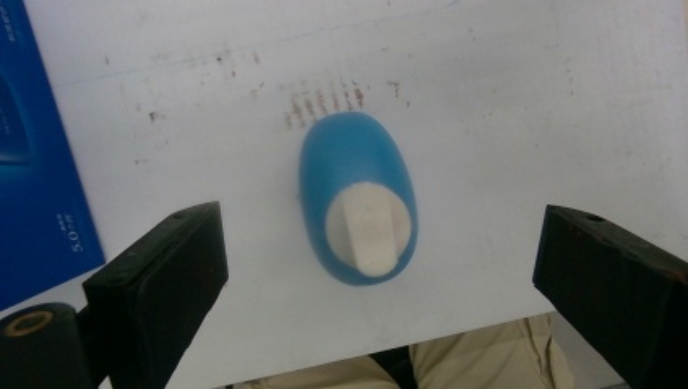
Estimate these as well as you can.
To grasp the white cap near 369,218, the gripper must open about 3.2 cm.
